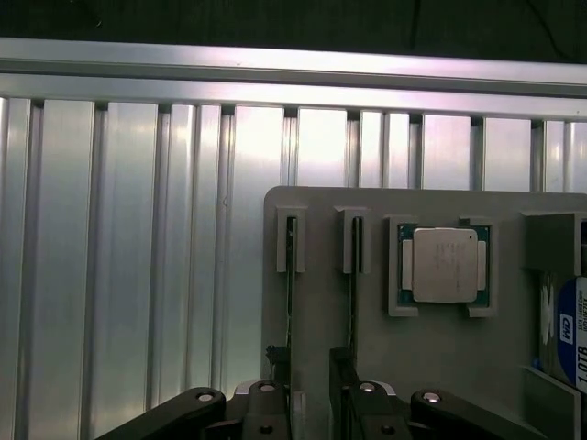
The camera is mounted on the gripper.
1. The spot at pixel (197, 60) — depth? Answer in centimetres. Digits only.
22.8
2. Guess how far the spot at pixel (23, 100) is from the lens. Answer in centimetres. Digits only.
22.4
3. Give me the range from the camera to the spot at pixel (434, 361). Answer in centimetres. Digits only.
21.8
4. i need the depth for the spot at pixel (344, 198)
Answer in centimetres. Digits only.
22.1
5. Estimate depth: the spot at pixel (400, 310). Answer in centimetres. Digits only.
20.8
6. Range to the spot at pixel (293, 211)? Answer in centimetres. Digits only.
19.9
